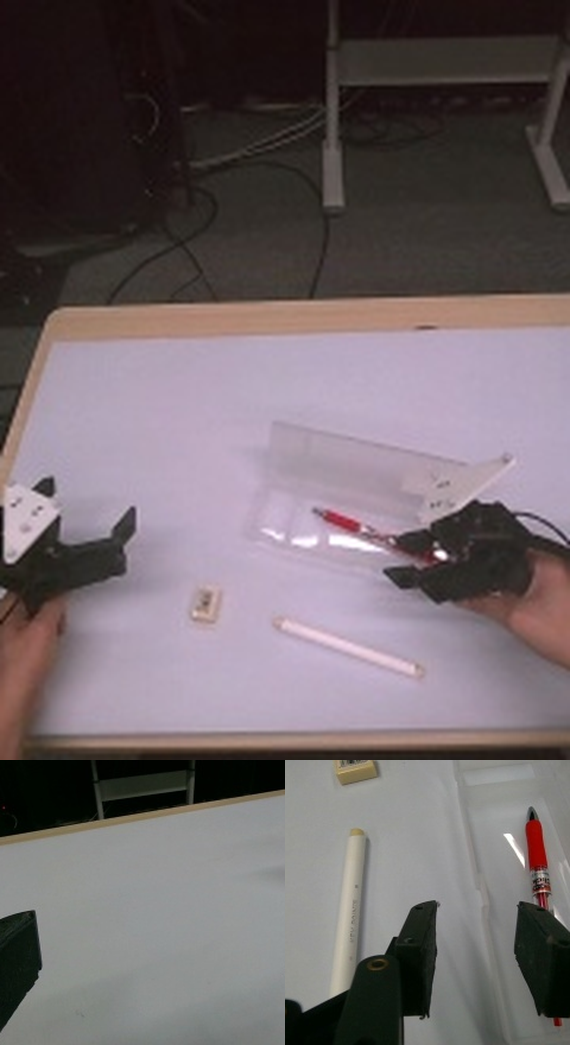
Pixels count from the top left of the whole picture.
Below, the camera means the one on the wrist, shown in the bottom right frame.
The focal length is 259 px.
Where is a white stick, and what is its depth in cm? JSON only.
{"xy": [348, 907], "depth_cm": 16.3}
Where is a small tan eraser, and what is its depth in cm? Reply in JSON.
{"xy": [356, 771], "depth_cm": 21.4}
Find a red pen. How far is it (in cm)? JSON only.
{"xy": [537, 854], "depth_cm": 17.2}
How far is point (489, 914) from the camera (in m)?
0.169
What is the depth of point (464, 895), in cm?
17.5
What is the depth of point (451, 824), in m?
0.199
